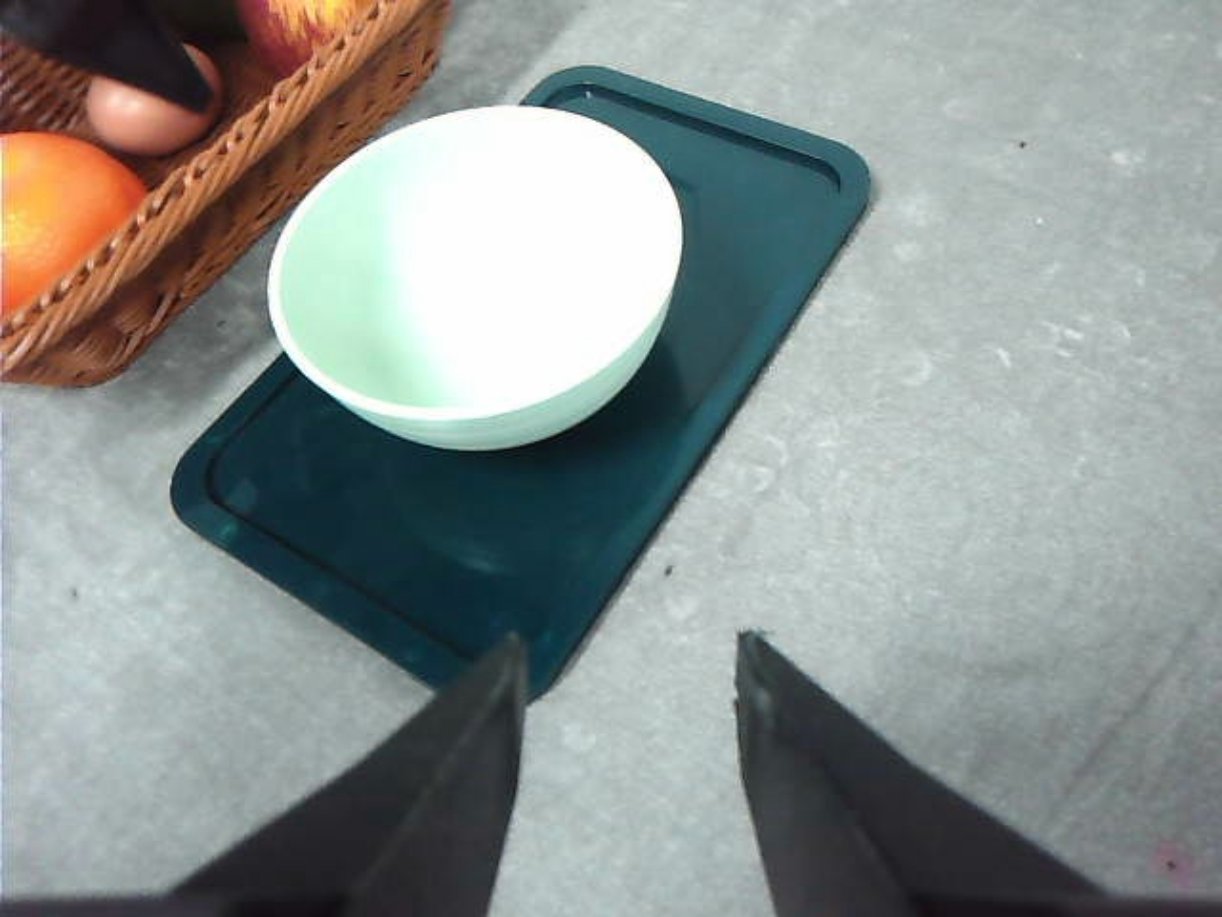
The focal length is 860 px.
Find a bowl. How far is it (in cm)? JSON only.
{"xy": [472, 277], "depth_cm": 33.0}
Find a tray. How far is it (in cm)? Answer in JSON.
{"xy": [434, 553], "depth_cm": 29.1}
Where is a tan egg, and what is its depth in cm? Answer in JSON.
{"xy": [138, 123], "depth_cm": 37.0}
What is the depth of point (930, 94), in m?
0.384
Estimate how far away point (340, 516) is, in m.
0.302
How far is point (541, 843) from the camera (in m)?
0.247
